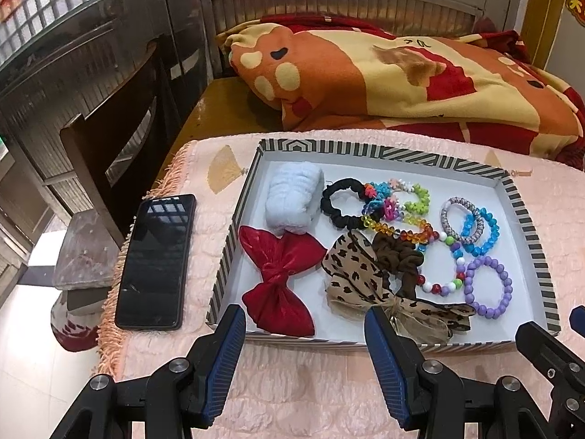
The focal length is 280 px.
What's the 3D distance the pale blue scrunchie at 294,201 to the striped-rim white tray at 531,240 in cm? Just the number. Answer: 27.0
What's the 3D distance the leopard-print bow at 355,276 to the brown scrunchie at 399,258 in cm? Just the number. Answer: 5.4
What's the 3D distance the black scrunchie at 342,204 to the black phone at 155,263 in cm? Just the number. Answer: 20.7
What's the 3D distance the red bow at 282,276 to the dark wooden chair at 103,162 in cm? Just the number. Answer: 30.5
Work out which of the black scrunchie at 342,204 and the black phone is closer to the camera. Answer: black phone
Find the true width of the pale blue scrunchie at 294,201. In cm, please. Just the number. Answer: 5.5
